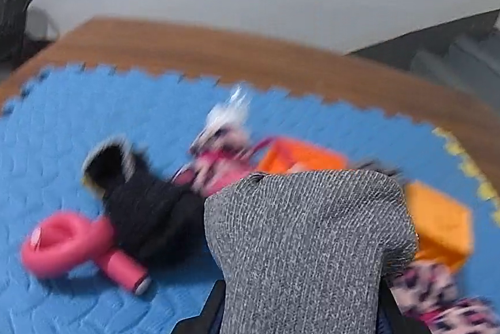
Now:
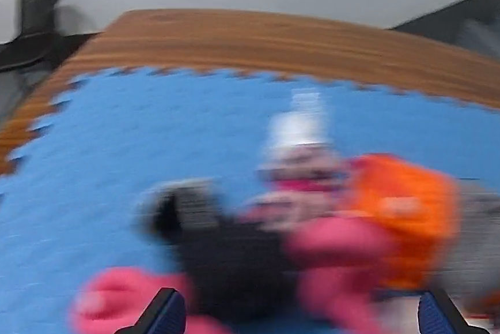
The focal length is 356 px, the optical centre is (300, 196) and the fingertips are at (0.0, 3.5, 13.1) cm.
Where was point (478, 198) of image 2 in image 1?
[366, 171]
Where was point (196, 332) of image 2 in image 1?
[116, 266]
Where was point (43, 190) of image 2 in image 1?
[6, 157]
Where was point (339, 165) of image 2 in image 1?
[248, 141]
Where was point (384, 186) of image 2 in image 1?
[283, 158]
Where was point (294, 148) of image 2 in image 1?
[212, 126]
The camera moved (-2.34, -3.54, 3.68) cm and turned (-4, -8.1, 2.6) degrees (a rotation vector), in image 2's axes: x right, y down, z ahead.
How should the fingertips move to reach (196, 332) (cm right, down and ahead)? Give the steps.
In image 1: (116, 266)
Lens distortion: noticeable, but triangulation still works here
With the camera's turn undone = (116, 266) rotated by (4, 8.1, -2.6) degrees = (180, 244)
Parallax in y = 244 - 332 = -88 px
Pixels from centre = 244 - 196 = 48 px
Depth = (focal length * move down - pixels from centre * move ahead) / parallax = (356 * (-3.54) - 48 * 3.68) / (-88) = (-1260.24 - 176.64) / (-88) = -1436.88 / (-88) = 16.3 cm
Right of the camera: about -5.2 cm
Down from the camera: about 6.8 cm
From the fingertips = (right, down, depth) - fingertips = (-5.2, 6.8, 16.3) - (0.0, 3.5, 13.1) = (-5.2, 3.3, 3.2) cm
If I closed now, would that point be between the fingertips? no
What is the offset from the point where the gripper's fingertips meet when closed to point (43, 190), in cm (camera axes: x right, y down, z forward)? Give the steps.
In image 1: (6, 157)
Lens distortion: too large to triangulate
Depth: about 22.1 cm
Right of the camera: about -19.8 cm
Down from the camera: about -0.5 cm
From the fingertips = (right, down, depth) - fingertips = (-19.8, -0.5, 22.1) - (0.0, 3.5, 13.1) = (-19.8, -4.0, 9.0) cm
If I closed now, would that point be between the fingertips? no
